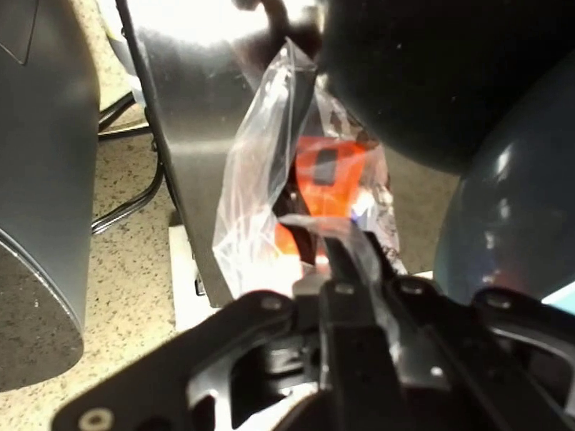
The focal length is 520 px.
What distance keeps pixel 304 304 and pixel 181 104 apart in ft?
0.48

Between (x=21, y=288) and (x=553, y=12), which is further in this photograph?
(x=21, y=288)

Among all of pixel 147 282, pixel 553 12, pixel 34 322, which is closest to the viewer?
pixel 553 12

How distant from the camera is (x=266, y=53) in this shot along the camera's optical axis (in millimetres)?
232

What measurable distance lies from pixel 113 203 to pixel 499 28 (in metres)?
0.46

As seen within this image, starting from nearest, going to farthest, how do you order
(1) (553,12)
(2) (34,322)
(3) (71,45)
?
(1) (553,12)
(2) (34,322)
(3) (71,45)

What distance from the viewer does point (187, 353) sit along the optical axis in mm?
101

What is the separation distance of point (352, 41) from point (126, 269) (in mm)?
387

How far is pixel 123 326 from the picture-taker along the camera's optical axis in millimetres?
515

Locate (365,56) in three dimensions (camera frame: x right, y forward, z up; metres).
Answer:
(0.036, 0.246, 0.074)

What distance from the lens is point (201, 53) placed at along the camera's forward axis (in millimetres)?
224

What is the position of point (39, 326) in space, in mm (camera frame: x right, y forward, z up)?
(-174, 357, -78)

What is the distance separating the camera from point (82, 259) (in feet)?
1.31

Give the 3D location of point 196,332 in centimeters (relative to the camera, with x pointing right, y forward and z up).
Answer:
(-1.9, 10.8, -2.4)

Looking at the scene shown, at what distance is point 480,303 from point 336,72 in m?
0.15

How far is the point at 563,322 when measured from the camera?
0.12 m

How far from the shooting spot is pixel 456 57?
258 millimetres

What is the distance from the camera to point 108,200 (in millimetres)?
594

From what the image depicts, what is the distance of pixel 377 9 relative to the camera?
0.746 ft

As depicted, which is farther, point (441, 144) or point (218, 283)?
point (218, 283)

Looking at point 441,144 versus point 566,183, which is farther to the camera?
point 441,144

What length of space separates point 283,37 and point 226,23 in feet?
0.09

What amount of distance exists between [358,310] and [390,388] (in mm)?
33
